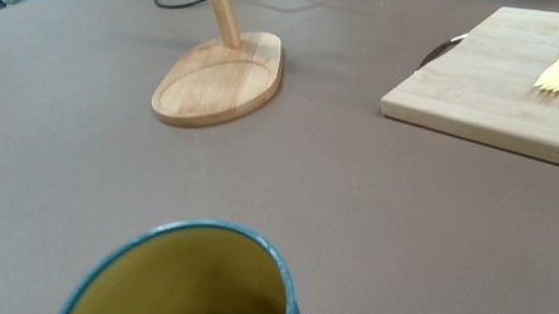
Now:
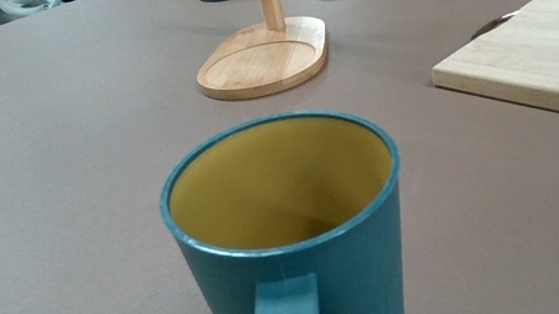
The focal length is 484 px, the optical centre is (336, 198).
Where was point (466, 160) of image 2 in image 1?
[407, 199]
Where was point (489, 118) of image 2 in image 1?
[432, 154]
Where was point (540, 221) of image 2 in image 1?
[471, 267]
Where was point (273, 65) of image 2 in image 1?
[227, 89]
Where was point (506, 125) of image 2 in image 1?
[447, 161]
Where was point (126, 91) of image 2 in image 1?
[80, 113]
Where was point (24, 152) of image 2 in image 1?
out of view
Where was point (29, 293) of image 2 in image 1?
out of view
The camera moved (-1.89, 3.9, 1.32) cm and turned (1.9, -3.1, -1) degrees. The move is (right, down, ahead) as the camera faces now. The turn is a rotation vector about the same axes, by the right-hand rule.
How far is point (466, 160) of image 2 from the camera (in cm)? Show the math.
In image 1: (407, 199)
Lens distortion: small
Without the rotation = (407, 199) rotated by (-1.9, 3.1, 1) degrees = (434, 217)
Parallax in y = 217 - 160 = 57 px
Pixels from centre = 217 - 198 = 19 px
Depth = (focal length · move down - pixels from centre · move ahead) / parallax = (484 · 3.9 - 19 · 1.32) / 57 = (1887.6 - 25.08) / 57 = 1862.52 / 57 = 32.7 cm
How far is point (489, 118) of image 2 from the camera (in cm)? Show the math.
In image 1: (432, 154)
Lens distortion: small
Without the rotation = (432, 154) rotated by (-1.9, 3.1, 1) degrees = (460, 172)
Parallax in y = 172 - 118 = 54 px
Pixels from centre = 172 - 198 = -26 px
Depth = (focal length · move down - pixels from centre · move ahead) / parallax = (484 · 3.9 - (-26) · 1.32) / 54 = (1887.6 - (-34.32)) / 54 = 1921.92 / 54 = 35.6 cm
